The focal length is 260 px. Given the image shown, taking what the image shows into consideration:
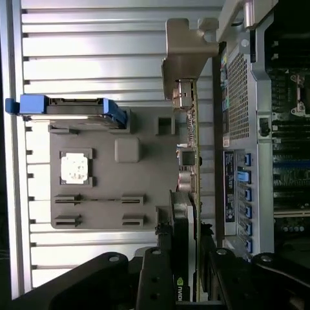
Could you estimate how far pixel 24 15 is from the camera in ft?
1.461

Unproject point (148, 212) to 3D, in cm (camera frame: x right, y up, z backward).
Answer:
(-1.1, -9.8, -43.3)

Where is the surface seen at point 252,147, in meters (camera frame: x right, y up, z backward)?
(0.109, 0.008, -0.279)

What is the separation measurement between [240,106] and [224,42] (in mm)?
120

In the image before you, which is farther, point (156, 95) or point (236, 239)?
point (156, 95)

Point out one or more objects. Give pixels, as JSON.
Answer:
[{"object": "gpu", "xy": [192, 167]}]

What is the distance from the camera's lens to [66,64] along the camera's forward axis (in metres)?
0.442

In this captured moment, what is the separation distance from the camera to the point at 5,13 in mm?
448

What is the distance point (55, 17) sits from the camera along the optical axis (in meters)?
0.442

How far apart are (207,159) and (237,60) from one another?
169 mm

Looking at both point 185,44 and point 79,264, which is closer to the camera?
point 185,44

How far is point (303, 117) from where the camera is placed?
40.5cm

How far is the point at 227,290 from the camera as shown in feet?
0.253

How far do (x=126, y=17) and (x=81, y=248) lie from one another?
0.406 metres

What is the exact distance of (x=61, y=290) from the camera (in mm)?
79

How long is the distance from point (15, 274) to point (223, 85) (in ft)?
1.563

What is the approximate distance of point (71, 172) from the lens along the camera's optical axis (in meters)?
0.421

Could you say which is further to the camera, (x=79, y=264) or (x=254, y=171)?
(x=79, y=264)
